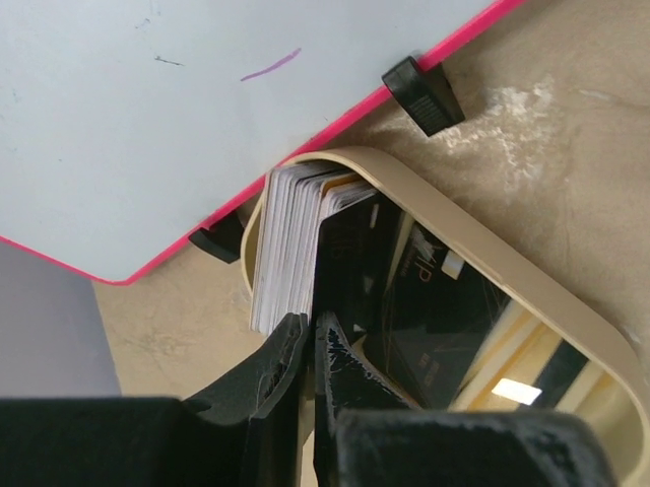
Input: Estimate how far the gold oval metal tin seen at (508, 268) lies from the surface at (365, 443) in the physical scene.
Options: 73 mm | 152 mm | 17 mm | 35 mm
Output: 152 mm
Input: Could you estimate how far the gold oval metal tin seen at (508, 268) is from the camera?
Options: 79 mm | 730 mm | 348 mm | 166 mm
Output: 166 mm
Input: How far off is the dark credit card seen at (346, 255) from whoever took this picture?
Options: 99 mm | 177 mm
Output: 177 mm
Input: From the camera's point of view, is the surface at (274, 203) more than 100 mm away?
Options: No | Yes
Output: Yes
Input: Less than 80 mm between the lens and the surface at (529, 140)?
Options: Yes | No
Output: No
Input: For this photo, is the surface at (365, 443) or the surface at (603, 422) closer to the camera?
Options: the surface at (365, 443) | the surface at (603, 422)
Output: the surface at (365, 443)
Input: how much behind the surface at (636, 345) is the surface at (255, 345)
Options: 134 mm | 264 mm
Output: 134 mm
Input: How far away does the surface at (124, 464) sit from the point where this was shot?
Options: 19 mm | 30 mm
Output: 30 mm
